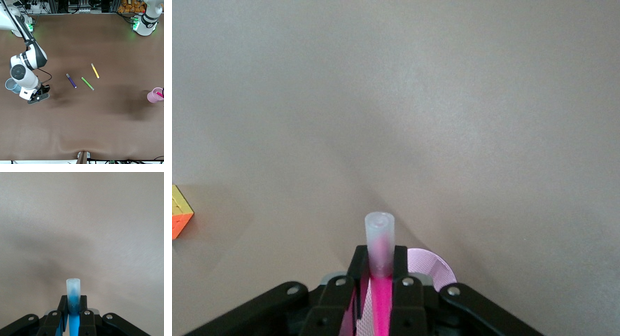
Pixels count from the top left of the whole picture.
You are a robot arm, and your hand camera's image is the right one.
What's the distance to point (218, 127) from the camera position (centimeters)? 37.5 cm
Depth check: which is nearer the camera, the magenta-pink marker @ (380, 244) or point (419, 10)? the magenta-pink marker @ (380, 244)
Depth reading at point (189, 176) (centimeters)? 39.6 cm
